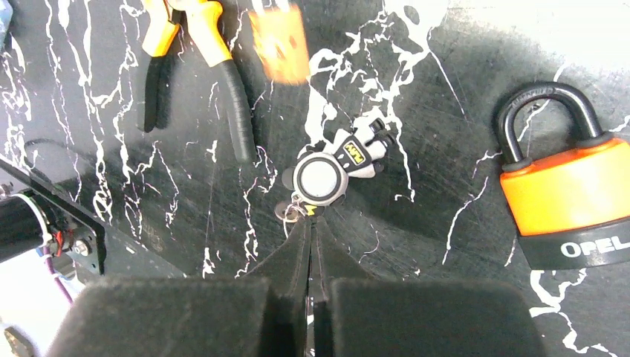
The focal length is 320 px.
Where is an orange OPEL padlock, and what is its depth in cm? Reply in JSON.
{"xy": [572, 193], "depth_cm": 11.8}
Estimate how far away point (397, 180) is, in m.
0.17
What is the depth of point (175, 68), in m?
0.21
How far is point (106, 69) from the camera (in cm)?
24.0
